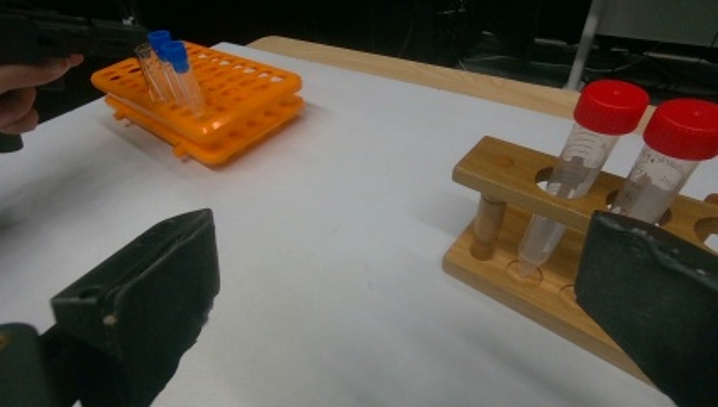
camera depth of the wooden rack located at (542, 246): 18.7 centimeters.
camera depth of the surface at (168, 248): 6.8 centimeters.
camera depth of the surface at (33, 238): 30.2 centimeters.
